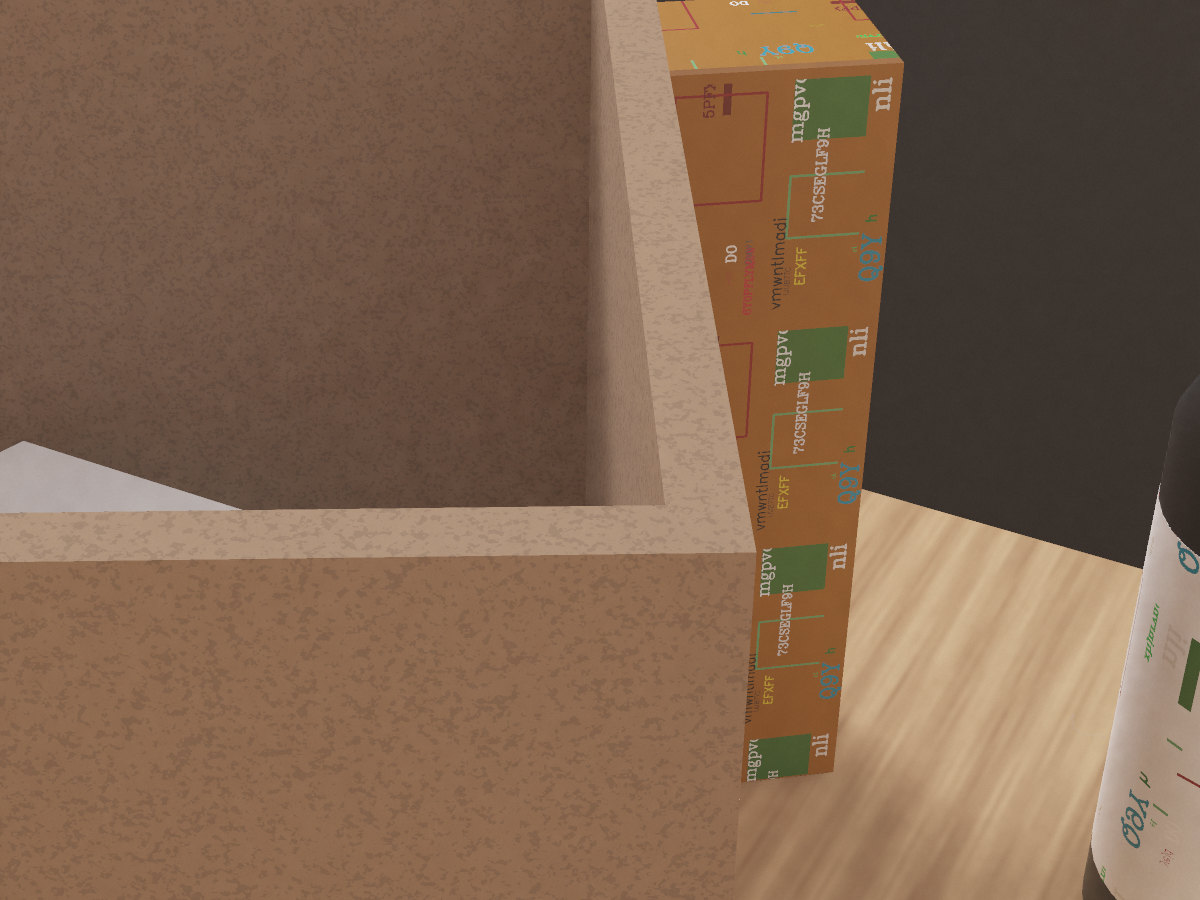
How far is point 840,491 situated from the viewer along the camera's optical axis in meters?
0.45

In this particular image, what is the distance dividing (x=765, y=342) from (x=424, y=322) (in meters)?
0.07

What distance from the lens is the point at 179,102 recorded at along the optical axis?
0.37 metres

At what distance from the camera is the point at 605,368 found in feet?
1.05

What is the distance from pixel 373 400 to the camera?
15.87 inches

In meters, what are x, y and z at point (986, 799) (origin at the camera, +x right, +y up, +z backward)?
(0.092, -0.083, -0.484)

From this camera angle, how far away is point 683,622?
194mm

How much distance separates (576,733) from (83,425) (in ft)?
0.75

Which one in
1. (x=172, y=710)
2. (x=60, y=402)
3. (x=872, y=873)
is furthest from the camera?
(x=872, y=873)

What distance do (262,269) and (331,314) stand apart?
0.63 inches

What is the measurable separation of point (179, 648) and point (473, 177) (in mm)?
198

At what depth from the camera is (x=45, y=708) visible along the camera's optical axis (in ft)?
0.65

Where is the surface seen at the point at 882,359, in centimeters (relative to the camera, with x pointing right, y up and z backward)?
(13.2, 4.2, -94.8)

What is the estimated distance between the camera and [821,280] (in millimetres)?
416

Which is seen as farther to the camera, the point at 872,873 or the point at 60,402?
the point at 872,873

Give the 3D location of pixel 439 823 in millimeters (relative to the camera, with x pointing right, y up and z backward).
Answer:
(-16, -38, -207)

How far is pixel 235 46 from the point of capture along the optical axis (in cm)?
36.2

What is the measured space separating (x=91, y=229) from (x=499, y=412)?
0.283 feet

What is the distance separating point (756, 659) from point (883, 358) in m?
0.50

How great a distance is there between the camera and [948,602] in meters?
0.55

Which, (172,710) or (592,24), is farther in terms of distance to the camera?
(592,24)

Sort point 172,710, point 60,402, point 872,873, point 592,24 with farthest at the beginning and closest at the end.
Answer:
point 872,873 → point 60,402 → point 592,24 → point 172,710
